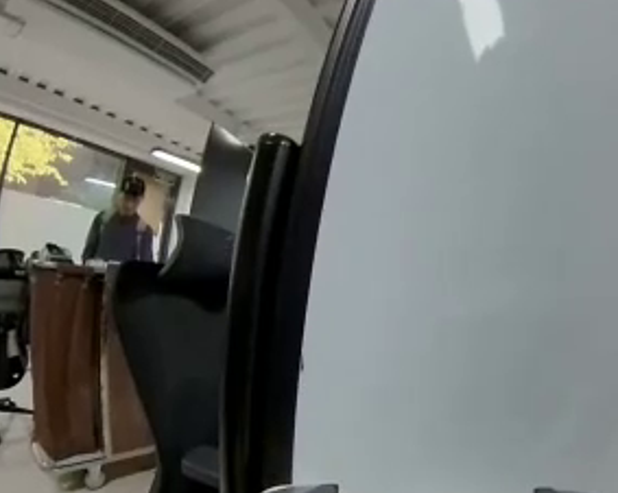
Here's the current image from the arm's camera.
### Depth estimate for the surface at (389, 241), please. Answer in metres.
The surface at (389, 241) sits about 0.136 metres away.

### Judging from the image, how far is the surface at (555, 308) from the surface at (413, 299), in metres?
Straight line: 0.057 metres.

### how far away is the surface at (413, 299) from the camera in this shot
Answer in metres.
Estimated at 0.124 metres.

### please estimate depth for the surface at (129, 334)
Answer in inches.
I'd say 24.6 inches.

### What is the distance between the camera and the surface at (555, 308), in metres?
Depth: 0.097 metres.

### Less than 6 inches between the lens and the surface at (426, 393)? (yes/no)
Yes.

